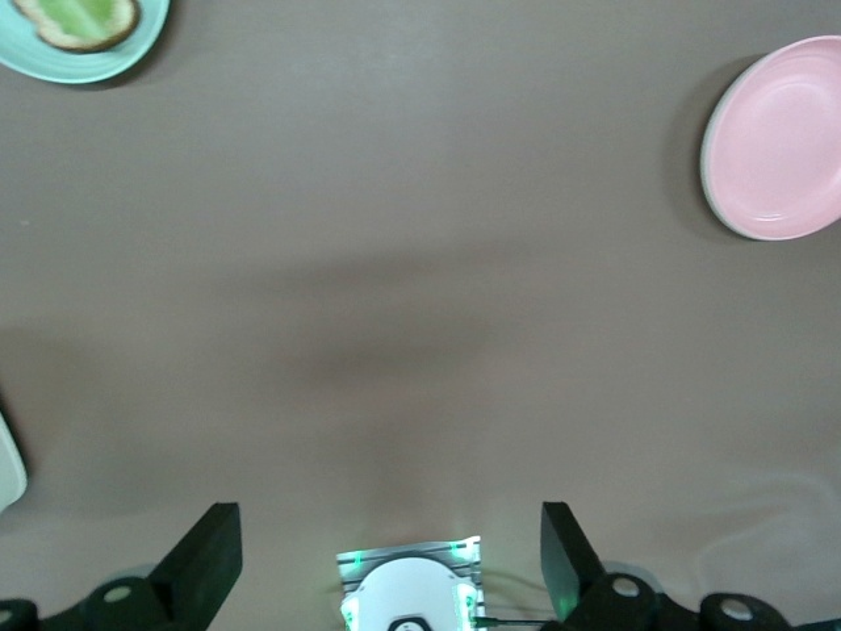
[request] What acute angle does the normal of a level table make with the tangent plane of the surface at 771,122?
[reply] 89°
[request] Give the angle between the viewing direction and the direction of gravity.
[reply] 20°
